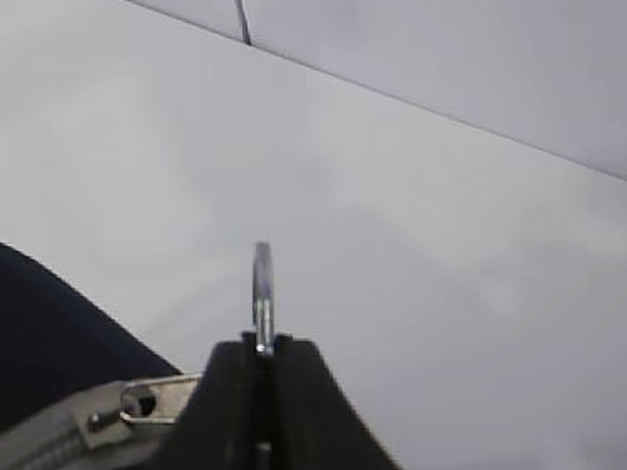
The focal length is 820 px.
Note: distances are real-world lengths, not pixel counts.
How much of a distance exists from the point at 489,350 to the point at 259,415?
29.1 cm

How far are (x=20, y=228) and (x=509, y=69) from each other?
11.54 inches

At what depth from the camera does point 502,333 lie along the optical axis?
38.1 centimetres

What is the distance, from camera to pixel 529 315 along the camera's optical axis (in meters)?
0.386

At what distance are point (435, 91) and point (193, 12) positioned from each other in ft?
0.695

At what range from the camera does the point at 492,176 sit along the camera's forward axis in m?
0.449

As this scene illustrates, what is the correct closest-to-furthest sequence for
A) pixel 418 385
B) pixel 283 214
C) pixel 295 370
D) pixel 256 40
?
pixel 295 370 < pixel 418 385 < pixel 283 214 < pixel 256 40

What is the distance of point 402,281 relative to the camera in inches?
16.17

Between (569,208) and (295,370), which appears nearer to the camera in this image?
(295,370)

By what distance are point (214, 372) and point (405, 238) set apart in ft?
1.090

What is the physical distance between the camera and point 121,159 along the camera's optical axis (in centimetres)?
51.3

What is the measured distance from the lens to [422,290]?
0.406 metres

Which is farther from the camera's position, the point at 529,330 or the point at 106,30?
the point at 106,30

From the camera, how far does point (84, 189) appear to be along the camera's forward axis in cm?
49.8

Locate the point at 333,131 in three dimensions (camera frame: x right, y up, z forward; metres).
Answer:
(0.012, 0.063, 0.497)

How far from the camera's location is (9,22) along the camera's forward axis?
2.147 ft

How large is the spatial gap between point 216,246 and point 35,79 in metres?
0.239

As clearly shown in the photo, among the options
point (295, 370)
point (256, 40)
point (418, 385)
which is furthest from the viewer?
point (256, 40)

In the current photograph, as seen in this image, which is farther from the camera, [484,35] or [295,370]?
[484,35]

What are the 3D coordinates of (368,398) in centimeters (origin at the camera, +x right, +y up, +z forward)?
(2.4, -7.3, 37.0)

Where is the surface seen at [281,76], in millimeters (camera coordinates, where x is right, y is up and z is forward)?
(-21, 106, 543)

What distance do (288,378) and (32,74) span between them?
0.553 m

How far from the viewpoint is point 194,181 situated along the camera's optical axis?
19.21 inches
